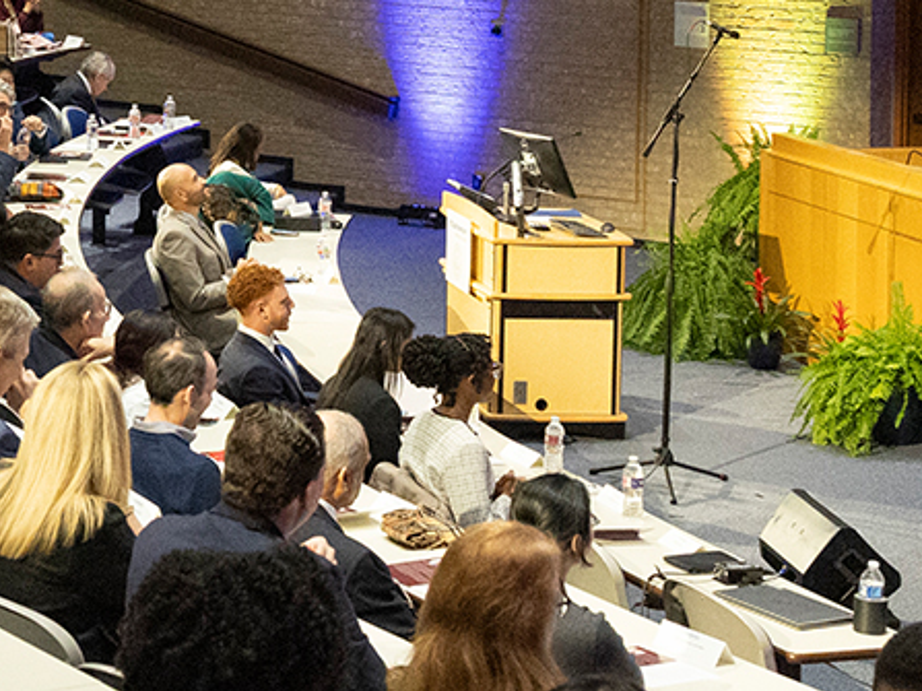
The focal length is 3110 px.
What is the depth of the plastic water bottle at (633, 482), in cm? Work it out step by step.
Edges: (633, 454), (633, 517)
True size ≈ 19.9 cm
Apparent size = 517 − 454 = 63 px
Depth = focal length × true size / apparent size = 3110 × 19.9 / 63 = 982.4 cm
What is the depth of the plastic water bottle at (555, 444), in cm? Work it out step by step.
Edges: (554, 416), (552, 472)
True size ≈ 20.1 cm
Apparent size = √((554 − 552)² + (472 − 416)²) = 56 px
Depth = focal length × true size / apparent size = 3110 × 20.1 / 56 = 1116.3 cm
